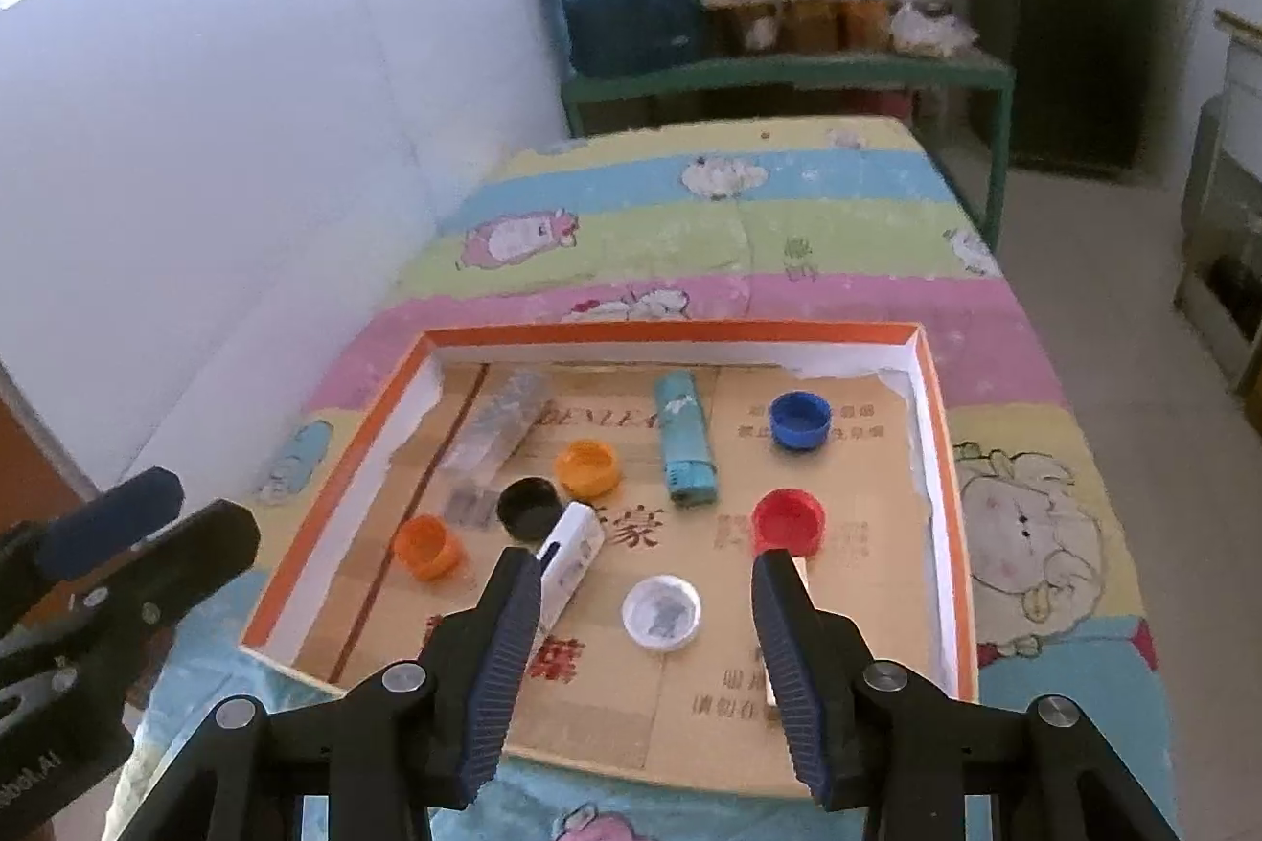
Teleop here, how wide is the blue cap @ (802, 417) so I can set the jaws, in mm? 30 mm
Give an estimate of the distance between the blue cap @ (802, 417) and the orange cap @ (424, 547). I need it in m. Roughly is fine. 0.20 m
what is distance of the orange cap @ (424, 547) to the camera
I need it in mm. 269 mm
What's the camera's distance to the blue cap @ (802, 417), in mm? 293 mm
